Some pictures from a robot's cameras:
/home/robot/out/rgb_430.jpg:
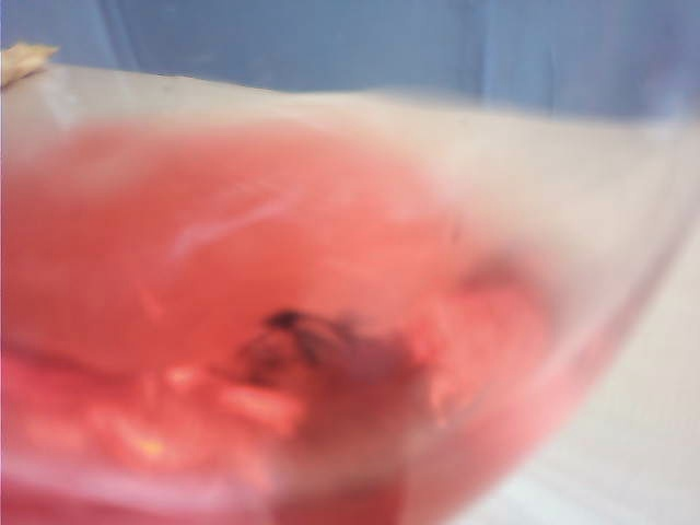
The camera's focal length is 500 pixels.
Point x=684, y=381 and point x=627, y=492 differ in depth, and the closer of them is point x=627, y=492.
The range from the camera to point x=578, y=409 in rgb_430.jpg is 25.2 cm.
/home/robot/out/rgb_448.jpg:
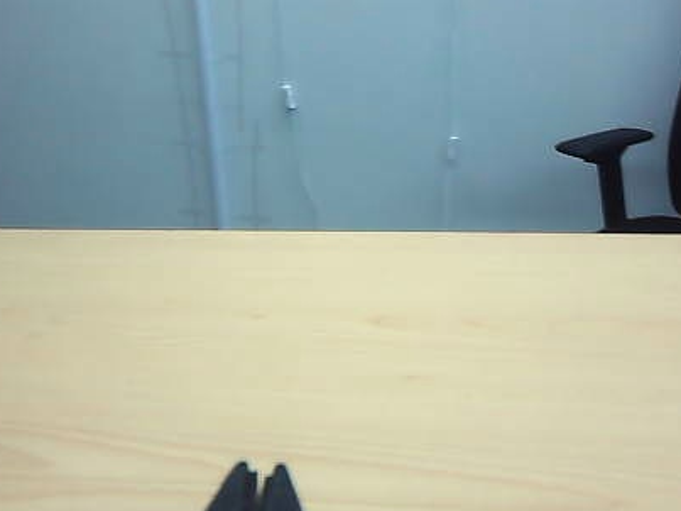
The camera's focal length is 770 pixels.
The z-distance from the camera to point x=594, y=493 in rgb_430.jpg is 21.9 cm.
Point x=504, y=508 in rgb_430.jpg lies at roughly 21.7 cm from the camera.
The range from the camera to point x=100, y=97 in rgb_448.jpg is 187.8 cm.
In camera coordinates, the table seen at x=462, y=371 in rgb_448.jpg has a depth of 50.4 cm.
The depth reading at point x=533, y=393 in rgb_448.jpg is 47.7 cm.
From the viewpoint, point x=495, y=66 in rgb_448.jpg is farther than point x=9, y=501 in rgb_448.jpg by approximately 129.1 cm.
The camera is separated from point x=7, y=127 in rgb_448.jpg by 193.9 cm.
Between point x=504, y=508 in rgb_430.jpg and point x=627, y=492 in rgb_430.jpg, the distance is 5.4 cm.
